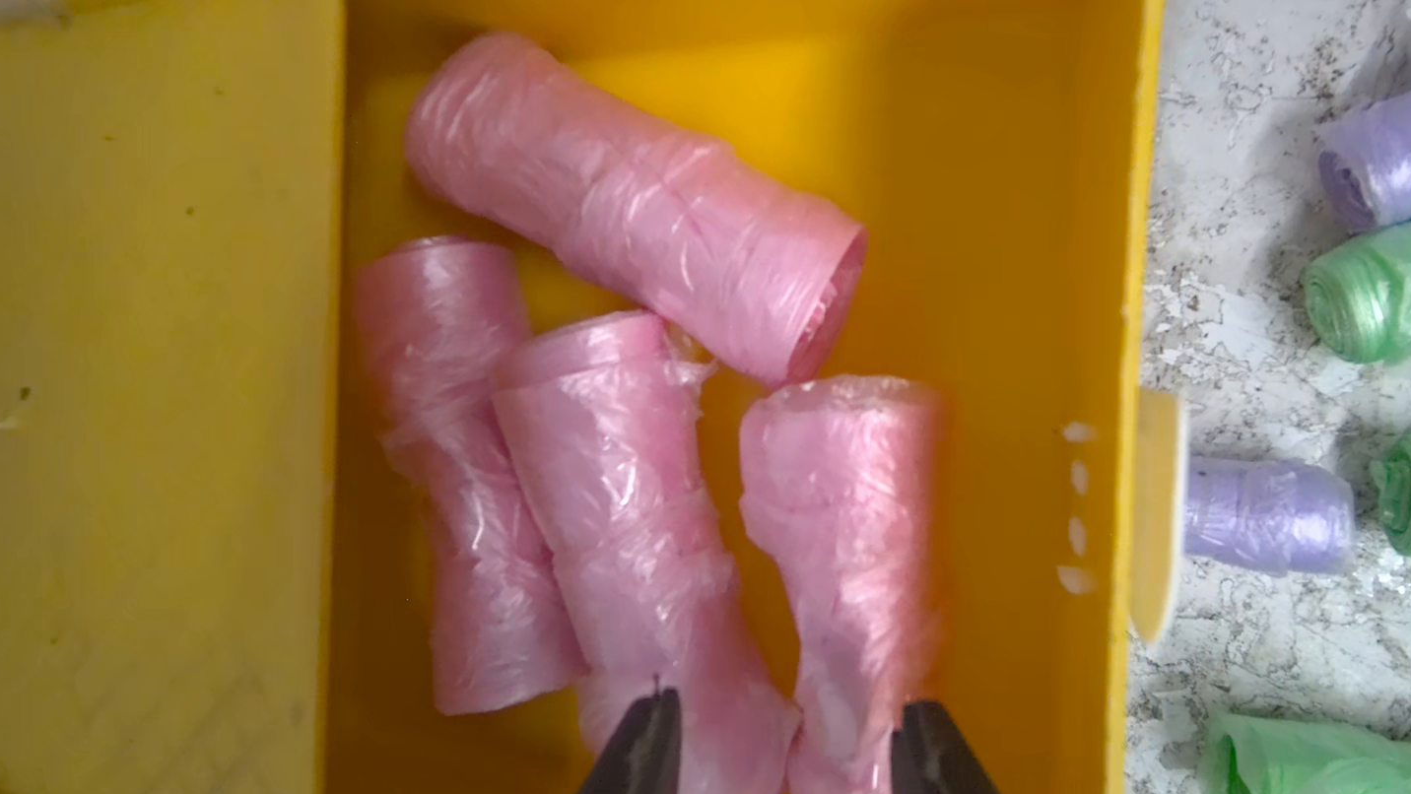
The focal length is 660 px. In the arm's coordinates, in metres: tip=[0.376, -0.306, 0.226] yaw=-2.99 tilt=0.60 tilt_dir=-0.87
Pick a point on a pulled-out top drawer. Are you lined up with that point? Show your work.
Pulled-out top drawer: at (1143, 55)
Going straight down, the gripper lands at: (818, 665)
Error right in the picture: about 0.048 m
Error up in the picture: about 0.084 m
Picture right, in the arm's axes = (cos(yaw), sin(yaw)) = (cos(-2.99), sin(-2.99)) = (-0.989, -0.151)
Picture up, in the arm's axes = (-sin(yaw), cos(yaw)) = (0.151, -0.989)
Move = error right * picture right + error up * picture up = 0.048 * (-0.989, -0.151) + 0.084 * (0.151, -0.989) = (-0.035, -0.090) m
Goal = tip + move = (0.376, -0.306) + (-0.035, -0.090) = (0.341, -0.396) m
Distance to move = sqrt((-0.035)^2 + (-0.090)^2) = 0.097 m
Lined up (within 0.02 m)? 0.097 >= 0.02, so no
